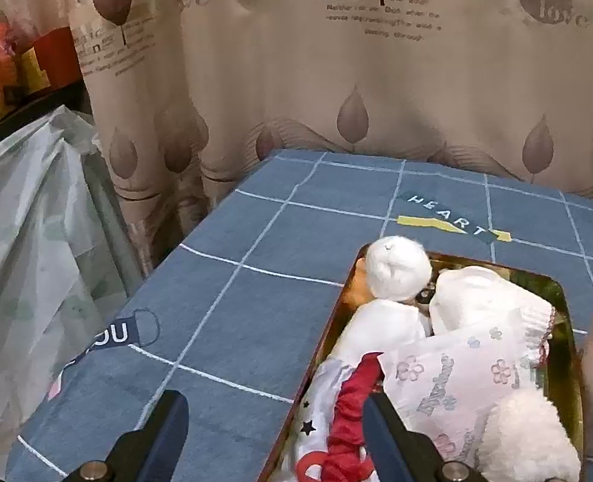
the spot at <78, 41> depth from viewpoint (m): 0.427
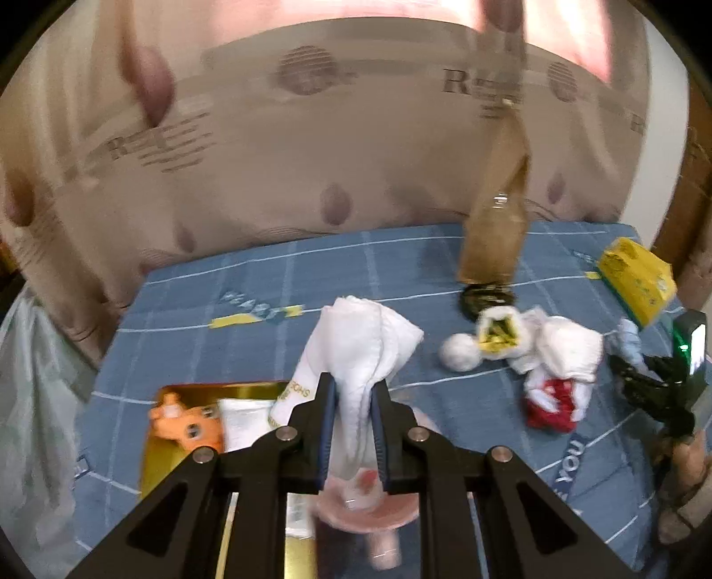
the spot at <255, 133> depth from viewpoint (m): 0.311
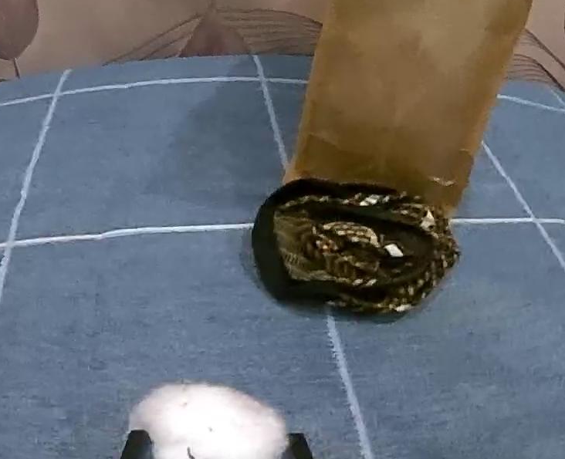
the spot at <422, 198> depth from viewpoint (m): 0.188
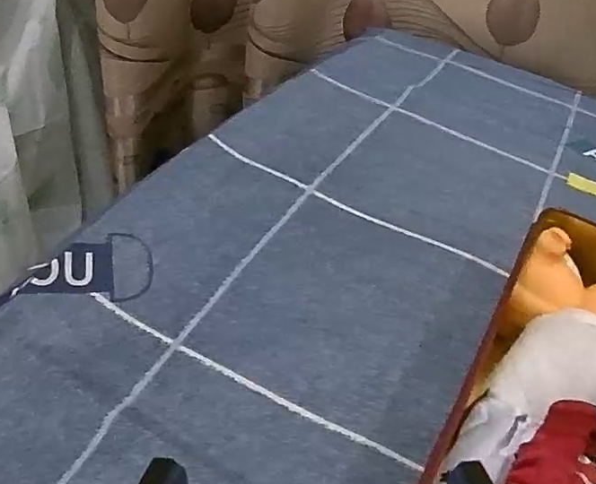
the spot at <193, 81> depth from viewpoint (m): 0.678
